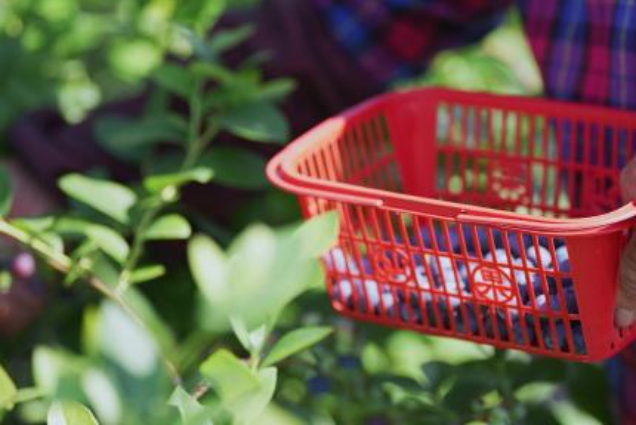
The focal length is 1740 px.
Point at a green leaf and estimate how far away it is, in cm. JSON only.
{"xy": [138, 134], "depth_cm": 106.6}
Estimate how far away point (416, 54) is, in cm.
124.2
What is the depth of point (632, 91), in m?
0.986
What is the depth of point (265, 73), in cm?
125.0
